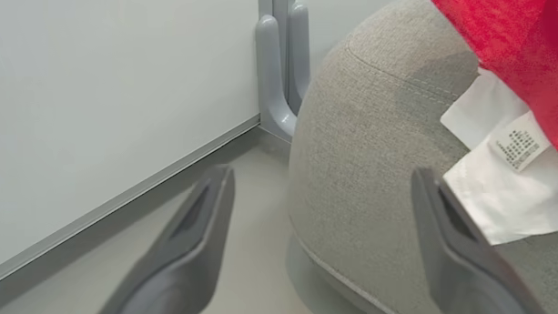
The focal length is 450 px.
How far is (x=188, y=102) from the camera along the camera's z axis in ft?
2.025

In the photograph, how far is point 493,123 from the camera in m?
0.285

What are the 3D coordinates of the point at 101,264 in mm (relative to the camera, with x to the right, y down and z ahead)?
(-229, 140, 597)

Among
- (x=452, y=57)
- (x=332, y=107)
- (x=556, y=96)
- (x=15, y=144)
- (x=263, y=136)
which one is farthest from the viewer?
(x=263, y=136)

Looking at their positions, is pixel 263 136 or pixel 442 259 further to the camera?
pixel 263 136

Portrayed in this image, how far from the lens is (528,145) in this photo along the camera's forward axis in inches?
9.86

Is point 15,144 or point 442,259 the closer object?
point 442,259

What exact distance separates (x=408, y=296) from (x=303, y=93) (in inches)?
18.12

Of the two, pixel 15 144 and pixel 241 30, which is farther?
pixel 241 30

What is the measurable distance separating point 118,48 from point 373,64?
294 mm

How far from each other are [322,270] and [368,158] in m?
0.173

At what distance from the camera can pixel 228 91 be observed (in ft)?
2.186

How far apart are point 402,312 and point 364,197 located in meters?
0.125

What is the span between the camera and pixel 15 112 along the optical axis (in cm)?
44.9

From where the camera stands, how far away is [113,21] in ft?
1.583

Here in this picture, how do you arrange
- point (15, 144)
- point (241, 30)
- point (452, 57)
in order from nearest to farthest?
point (452, 57), point (15, 144), point (241, 30)

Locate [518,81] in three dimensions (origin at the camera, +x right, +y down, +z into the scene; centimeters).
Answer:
(14.0, -4.4, 24.9)

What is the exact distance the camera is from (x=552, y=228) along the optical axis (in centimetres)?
25.4

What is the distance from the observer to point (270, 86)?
711 millimetres

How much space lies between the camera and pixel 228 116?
0.694m

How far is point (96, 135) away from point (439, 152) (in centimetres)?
39.2

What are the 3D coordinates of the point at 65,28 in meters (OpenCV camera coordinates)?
(-0.208, -0.127, 0.449)

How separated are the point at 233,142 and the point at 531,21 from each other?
0.611 metres
